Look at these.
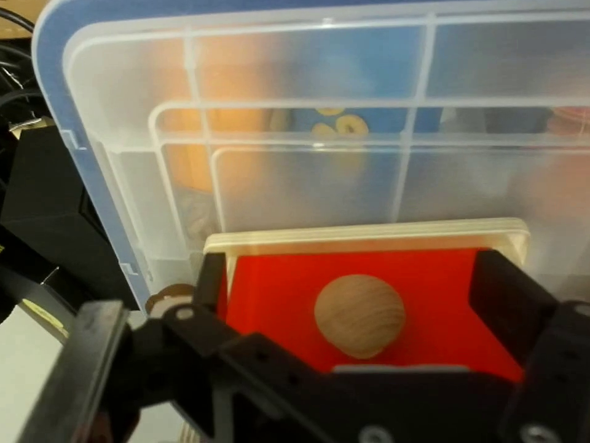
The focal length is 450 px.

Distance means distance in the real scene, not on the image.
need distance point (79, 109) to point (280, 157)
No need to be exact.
approximately 0.09 m

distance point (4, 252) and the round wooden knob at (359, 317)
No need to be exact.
approximately 0.33 m

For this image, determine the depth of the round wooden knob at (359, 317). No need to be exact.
approximately 0.19 m

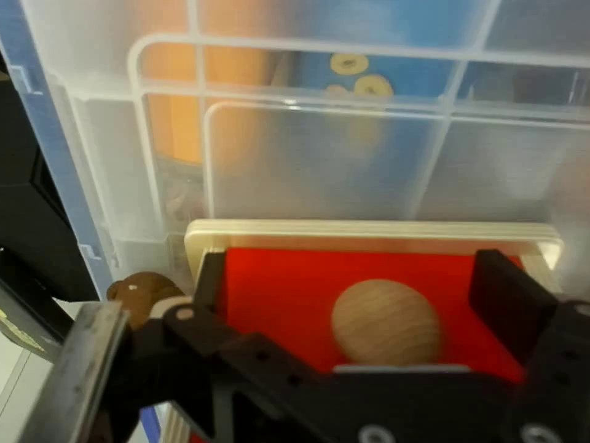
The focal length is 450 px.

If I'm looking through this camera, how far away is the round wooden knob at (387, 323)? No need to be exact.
approximately 0.15 m

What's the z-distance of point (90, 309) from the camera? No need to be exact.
approximately 0.11 m

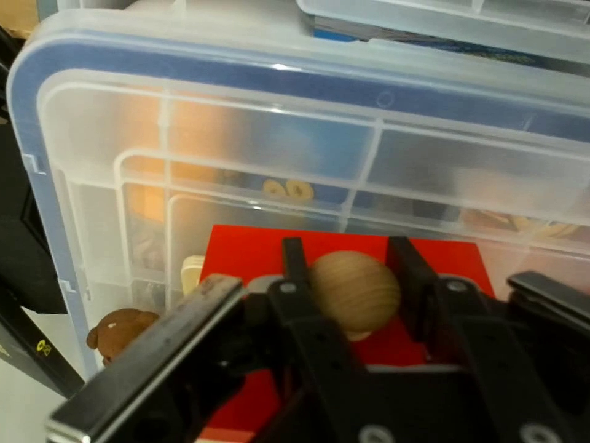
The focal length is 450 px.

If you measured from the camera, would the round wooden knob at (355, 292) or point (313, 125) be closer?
the round wooden knob at (355, 292)

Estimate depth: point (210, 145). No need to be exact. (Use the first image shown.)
approximately 0.19 m

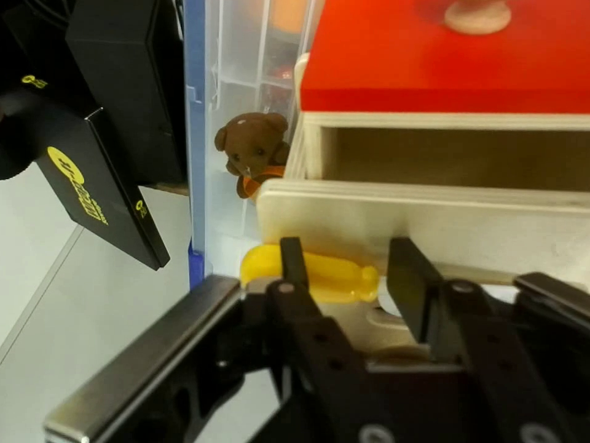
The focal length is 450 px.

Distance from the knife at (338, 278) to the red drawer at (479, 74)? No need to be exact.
approximately 0.08 m

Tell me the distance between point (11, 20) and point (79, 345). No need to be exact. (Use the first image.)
approximately 0.27 m

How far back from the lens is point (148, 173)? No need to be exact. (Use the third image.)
approximately 0.20 m

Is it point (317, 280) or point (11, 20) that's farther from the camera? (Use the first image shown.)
point (11, 20)

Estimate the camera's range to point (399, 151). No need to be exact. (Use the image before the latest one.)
approximately 0.18 m

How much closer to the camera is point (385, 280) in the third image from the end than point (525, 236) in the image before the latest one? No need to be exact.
0.04 m

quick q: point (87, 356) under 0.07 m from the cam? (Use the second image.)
no

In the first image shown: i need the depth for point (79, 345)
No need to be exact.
approximately 0.10 m

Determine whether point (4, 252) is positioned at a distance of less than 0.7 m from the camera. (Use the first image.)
yes

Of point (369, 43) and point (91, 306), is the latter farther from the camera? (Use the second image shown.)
no

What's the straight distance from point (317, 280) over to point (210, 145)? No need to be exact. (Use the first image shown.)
approximately 0.08 m

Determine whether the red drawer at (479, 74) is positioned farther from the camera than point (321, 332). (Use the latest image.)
yes

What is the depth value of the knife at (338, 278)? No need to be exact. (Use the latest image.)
approximately 0.16 m

